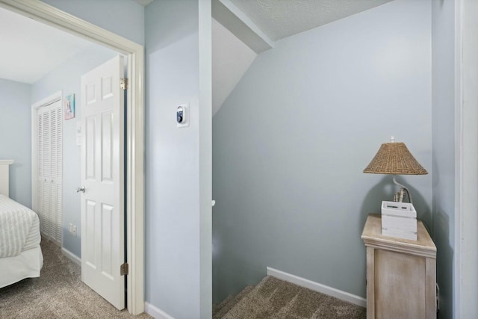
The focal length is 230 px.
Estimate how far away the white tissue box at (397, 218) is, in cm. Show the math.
Edge pixels: (398, 201), (398, 238)
Real size ≈ 20.2 cm
Size in pixels = 238 - 201 = 37 px
Depth = focal length × real size / size in pixels = 230 × 20.2 / 37 = 125.6 cm
